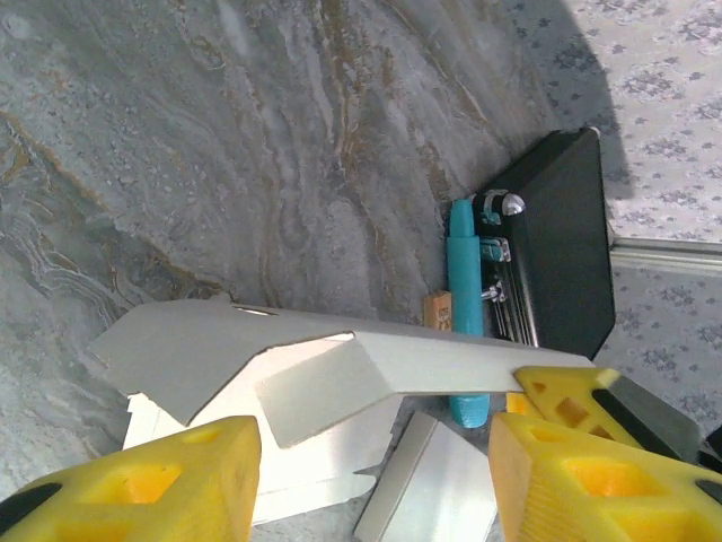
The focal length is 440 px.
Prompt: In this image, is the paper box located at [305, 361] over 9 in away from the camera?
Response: Nope.

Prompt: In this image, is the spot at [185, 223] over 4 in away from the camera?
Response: Yep.

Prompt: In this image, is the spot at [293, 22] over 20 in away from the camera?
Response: Nope.

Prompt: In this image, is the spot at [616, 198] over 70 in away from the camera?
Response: Nope.

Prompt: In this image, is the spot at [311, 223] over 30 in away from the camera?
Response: Nope.

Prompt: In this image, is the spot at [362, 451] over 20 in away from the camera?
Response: Nope.

